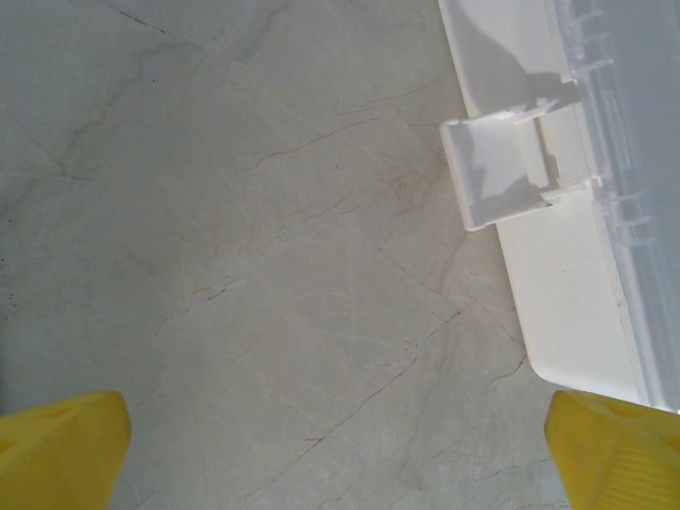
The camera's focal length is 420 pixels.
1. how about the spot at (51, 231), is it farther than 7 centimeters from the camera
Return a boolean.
true
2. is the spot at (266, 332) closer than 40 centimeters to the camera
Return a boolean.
true
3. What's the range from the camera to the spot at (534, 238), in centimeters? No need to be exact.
~21 centimeters
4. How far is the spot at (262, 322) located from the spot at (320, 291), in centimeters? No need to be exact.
~3 centimeters
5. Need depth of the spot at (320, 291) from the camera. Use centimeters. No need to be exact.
~19 centimeters
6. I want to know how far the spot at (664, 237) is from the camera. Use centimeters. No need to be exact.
~16 centimeters
